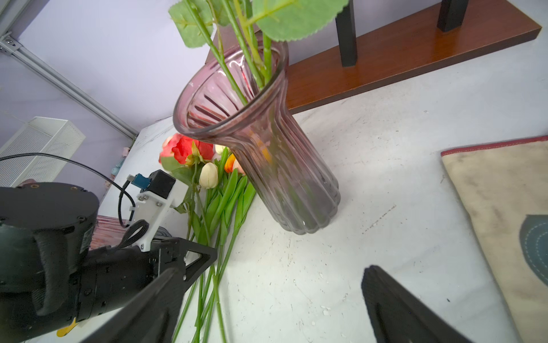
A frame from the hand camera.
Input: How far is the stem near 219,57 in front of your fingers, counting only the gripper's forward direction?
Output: 5 in
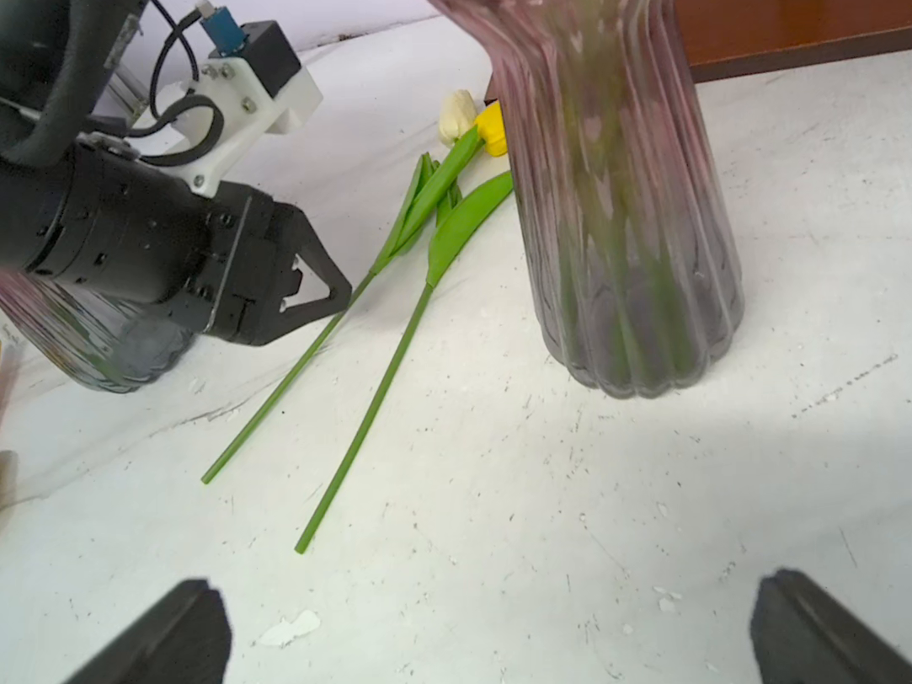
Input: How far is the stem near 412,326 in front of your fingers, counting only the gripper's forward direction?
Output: 10 in
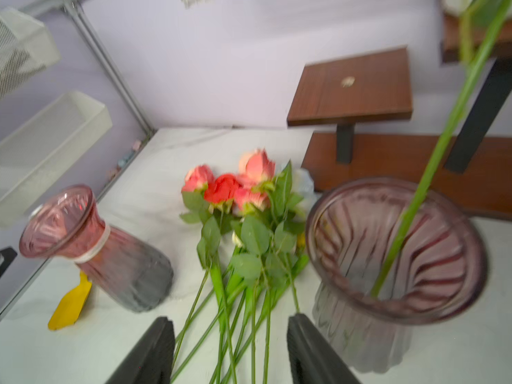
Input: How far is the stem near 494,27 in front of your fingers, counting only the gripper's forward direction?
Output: 3 in
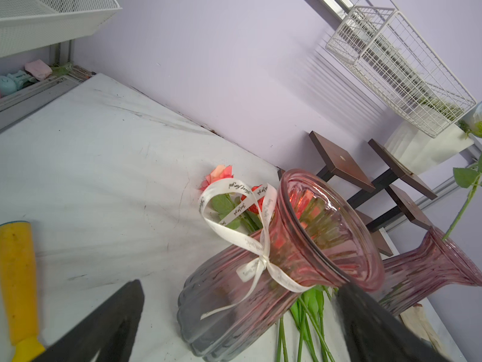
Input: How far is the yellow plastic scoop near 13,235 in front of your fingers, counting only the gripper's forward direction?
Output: 3 in
